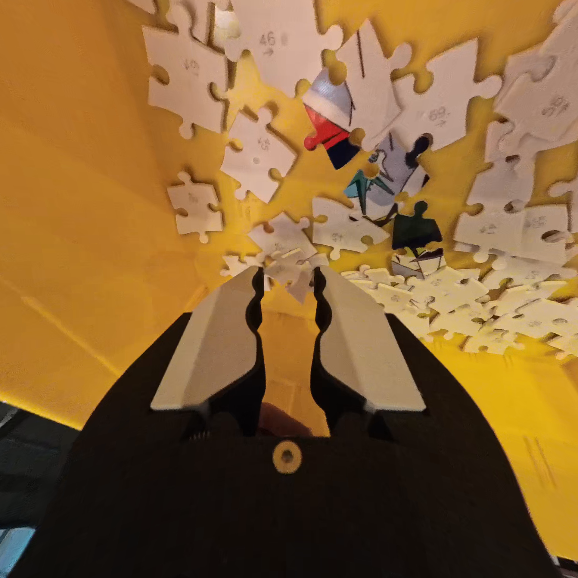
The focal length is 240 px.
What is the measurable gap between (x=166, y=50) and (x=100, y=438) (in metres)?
0.116

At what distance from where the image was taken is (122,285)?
0.109 meters

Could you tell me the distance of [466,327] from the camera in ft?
0.490

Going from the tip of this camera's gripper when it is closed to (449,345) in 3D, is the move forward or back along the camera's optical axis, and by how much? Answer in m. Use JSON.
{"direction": "forward", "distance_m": 0.028}

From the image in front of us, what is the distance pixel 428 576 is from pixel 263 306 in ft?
0.501

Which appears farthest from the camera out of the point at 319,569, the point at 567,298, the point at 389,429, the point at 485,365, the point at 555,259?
the point at 485,365

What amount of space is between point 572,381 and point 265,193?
0.737ft

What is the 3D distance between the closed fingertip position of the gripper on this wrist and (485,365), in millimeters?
149

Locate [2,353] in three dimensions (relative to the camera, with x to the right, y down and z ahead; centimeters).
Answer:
(-8.6, 2.0, 7.3)

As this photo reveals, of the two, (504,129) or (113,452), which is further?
(504,129)

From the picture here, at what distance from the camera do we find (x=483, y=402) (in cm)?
15.3

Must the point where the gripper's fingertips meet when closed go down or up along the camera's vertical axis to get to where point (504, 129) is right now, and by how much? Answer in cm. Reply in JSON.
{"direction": "up", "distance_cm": 4.1}

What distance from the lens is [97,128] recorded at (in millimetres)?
83

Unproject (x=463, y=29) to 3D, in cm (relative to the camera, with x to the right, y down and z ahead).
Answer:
(4.8, -7.2, 6.7)

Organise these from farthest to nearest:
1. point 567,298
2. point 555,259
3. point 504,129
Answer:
point 567,298
point 555,259
point 504,129

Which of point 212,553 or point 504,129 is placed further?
point 504,129

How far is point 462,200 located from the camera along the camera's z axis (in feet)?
0.324

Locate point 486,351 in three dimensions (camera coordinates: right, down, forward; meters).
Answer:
(0.133, 0.042, 0.164)

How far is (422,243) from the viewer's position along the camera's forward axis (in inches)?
4.38

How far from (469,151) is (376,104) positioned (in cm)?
3.8

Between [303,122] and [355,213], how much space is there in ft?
0.138

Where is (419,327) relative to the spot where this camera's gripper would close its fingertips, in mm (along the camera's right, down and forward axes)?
(85, 35, 15)

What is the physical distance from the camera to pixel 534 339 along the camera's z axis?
5.87 inches

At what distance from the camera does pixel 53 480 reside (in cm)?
71.3

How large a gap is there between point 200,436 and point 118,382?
0.091ft

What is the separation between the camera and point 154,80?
0.287ft

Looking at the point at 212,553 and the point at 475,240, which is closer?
the point at 212,553
